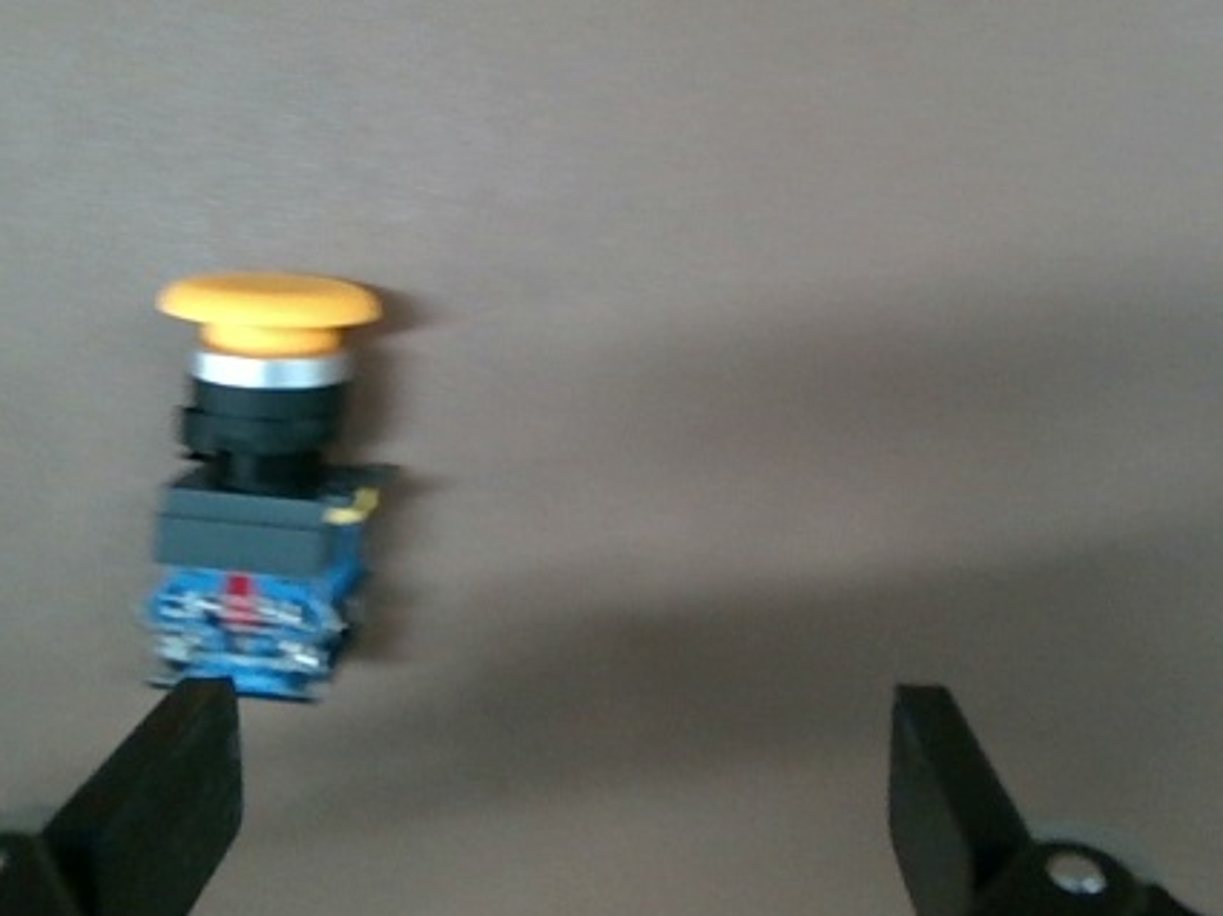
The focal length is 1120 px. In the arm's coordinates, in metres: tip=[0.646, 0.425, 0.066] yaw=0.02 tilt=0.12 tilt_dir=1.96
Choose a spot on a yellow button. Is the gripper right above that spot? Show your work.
Yellow button: pixel (259, 489)
Spot straight below the gripper: (609, 586)
Gap right in the picture ≈ -0.063 m
Gap up in the picture ≈ 0.026 m
Picture right, in the arm's axes = (cos(yaw), sin(yaw)) = (cos(0.02), sin(0.02)) = (1.000, 0.020)
Picture up, in the arm's axes = (-sin(yaw), cos(yaw)) = (-0.020, 1.000)
Move = gap right · picture right + gap up · picture up = -0.063 · (1.000, 0.020) + 0.026 · (-0.020, 1.000) = (-0.064, 0.025) m
Target = tip + move = (0.646, 0.425) + (-0.064, 0.025) = (0.582, 0.450) m
Length of the move = √((-0.064)² + 0.025²) = 0.069 m
Lined up (within 0.02 m)? 0.069 ≥ 0.02, so no
